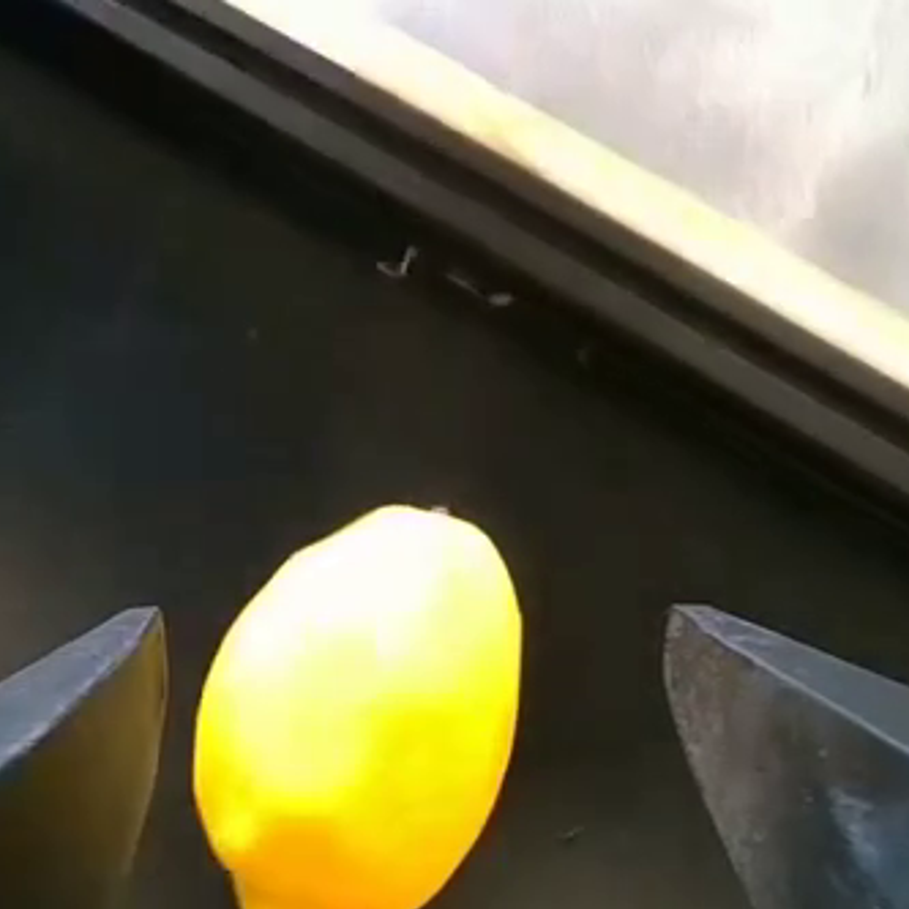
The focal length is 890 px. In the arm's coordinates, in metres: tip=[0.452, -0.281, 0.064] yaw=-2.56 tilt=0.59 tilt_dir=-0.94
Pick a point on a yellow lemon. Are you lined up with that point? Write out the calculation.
Yellow lemon: pixel (361, 716)
Where the gripper would land: (429, 653)
Gap right in the picture ≈ -0.010 m
Gap up in the picture ≈ -0.009 m
Picture right, in the arm's axes = (cos(yaw), sin(yaw)) = (cos(-2.56), sin(-2.56)) = (-0.836, -0.549)
Picture up, in the arm's axes = (-sin(yaw), cos(yaw)) = (0.549, -0.836)
Move = gap right × picture right + gap up × picture up = -0.010 × (-0.836, -0.549) + (-0.009) × (0.549, -0.836) = (0.003, 0.013) m
Goal = tip + move = (0.452, -0.281) + (0.003, 0.013) = (0.455, -0.268) m
Length of the move = √(0.003² + 0.013²) = 0.013 m
Lined up (within 0.02 m)? 0.013 < 0.02, so yes
